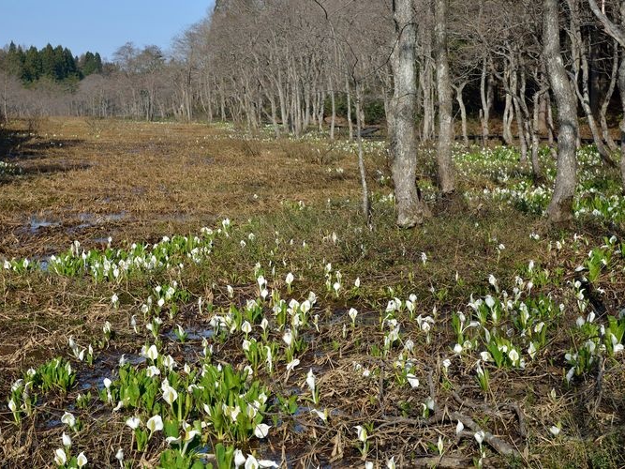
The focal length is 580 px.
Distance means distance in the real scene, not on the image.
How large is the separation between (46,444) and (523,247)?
583 centimetres

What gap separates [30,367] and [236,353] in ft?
5.44

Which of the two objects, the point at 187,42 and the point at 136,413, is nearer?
the point at 136,413

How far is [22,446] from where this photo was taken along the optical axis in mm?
3579

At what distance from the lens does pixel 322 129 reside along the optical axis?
131 feet

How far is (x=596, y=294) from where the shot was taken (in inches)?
232

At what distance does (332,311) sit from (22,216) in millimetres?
7847

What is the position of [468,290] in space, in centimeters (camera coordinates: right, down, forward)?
(167, 59, 610)

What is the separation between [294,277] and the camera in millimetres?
7128

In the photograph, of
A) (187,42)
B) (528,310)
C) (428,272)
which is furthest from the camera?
(187,42)

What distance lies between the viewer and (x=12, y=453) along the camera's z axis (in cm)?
347

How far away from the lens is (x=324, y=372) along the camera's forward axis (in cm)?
458

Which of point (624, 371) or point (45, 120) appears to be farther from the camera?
point (45, 120)

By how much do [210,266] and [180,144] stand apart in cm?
2420

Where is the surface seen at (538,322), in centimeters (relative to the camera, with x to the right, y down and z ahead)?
(198, 77, 499)

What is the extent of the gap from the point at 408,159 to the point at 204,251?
3247 millimetres

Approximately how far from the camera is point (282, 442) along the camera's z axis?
11.8 ft

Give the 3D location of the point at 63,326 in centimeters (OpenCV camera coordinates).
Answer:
(-234, 87, 547)

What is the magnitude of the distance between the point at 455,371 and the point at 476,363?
18cm

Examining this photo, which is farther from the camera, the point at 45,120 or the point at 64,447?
the point at 45,120

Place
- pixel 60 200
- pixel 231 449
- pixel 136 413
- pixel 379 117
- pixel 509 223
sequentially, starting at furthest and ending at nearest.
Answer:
1. pixel 379 117
2. pixel 60 200
3. pixel 509 223
4. pixel 136 413
5. pixel 231 449

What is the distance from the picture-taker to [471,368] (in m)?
4.34

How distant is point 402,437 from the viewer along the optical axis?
354 cm
